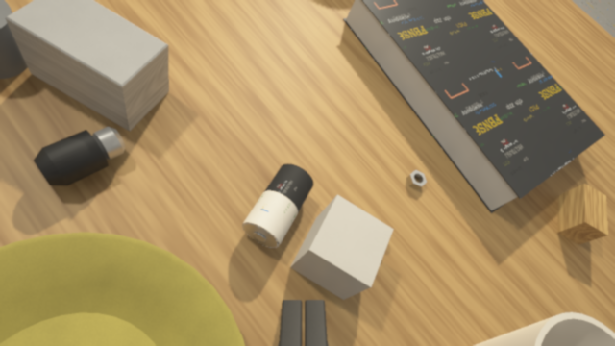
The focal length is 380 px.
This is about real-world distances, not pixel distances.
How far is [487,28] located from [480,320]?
283 mm

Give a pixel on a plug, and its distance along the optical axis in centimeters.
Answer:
[78,156], 21.1 centimeters

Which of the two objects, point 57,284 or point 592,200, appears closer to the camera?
point 57,284

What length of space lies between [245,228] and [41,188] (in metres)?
0.119

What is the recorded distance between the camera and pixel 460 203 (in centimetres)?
31.1

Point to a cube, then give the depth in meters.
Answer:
(343, 249), 0.215 meters

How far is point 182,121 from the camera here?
267mm

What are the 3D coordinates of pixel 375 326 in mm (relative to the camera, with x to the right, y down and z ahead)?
(43, 98, 242)

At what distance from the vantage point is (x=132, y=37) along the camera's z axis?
229 millimetres

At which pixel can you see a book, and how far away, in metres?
[476, 91], 0.332 metres

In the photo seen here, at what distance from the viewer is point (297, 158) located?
0.927ft

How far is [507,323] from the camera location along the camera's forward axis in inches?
10.74

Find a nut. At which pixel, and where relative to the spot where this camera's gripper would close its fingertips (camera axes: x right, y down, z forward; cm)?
(420, 180), offset (9.2, -4.7, 16.1)

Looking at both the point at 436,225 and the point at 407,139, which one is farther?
the point at 407,139

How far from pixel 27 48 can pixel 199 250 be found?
0.157m

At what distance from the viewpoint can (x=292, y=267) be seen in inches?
9.50

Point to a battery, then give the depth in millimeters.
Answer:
[279, 206], 231 millimeters

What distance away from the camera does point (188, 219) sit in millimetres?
237

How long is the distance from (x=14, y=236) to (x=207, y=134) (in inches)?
4.88

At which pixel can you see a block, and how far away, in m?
(93,57), 0.215 m

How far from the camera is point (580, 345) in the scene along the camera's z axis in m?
0.210

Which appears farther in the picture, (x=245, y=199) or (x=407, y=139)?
(x=407, y=139)

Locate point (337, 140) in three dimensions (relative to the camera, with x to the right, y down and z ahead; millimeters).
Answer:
(24, -26, 301)
